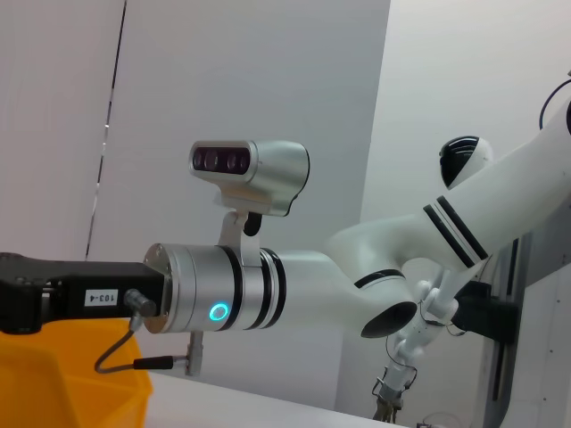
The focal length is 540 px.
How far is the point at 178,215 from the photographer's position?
0.82m

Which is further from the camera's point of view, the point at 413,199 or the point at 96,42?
the point at 413,199

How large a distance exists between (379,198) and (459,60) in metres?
0.67

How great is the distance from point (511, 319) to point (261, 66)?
1.40 meters

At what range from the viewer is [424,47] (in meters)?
2.35

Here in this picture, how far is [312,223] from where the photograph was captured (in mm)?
802

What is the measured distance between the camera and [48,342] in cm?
52.7

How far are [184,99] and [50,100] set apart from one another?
0.20 m

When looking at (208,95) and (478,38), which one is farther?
(478,38)

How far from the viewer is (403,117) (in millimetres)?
2346

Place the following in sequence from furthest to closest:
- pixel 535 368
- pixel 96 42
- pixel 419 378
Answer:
pixel 419 378
pixel 535 368
pixel 96 42

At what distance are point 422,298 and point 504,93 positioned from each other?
3.114ft

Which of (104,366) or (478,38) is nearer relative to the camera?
(104,366)

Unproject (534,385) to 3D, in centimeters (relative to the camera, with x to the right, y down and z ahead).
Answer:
(80.5, 53.7, 173.4)

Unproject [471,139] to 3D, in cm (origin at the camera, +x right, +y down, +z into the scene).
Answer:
(70.6, -28.3, 201.6)

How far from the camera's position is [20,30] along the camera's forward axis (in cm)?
63.3

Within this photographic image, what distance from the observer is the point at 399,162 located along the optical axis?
234.1cm

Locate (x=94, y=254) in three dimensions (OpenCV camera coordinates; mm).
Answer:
(-285, 59, 838)

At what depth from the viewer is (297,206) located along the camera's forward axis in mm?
805

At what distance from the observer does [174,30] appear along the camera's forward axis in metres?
0.84

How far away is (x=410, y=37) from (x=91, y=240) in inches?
75.47

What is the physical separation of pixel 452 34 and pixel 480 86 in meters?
0.25

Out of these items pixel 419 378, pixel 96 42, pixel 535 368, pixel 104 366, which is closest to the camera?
pixel 104 366
